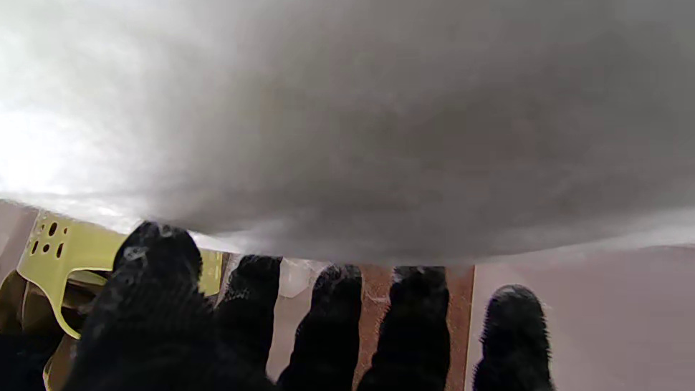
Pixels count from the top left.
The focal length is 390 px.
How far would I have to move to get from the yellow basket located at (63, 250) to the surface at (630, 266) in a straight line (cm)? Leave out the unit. 51.6
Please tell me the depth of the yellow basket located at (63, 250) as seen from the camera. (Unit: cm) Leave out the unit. 30.5
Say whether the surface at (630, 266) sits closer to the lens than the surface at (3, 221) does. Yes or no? yes
